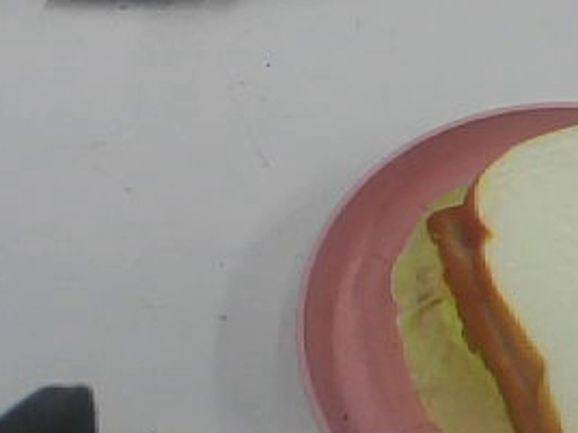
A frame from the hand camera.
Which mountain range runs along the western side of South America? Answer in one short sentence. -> The Andes run along the western side of South America.
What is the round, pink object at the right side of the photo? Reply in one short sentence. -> It is a plate.
Length of the straight line joining the surface at [402, 54] and the pink plate at [359, 354]? Use cm. Answer in JSON. -> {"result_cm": 17.4}
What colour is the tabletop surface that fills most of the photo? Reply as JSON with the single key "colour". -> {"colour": "white"}
Less than 70 cm from the camera: is that where the pink plate at [359, 354] is? Answer in JSON. -> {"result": true}
How far into the scene is the surface at [259, 67], counting from the camera? Use cm. Answer in JSON. -> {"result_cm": 52.0}
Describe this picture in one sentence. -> A pink plate holding a slice of white bread, a reddish-brown sauce and a flat yellowish-green layer sits on a white surface, partly cut off by the right edge of the photo.
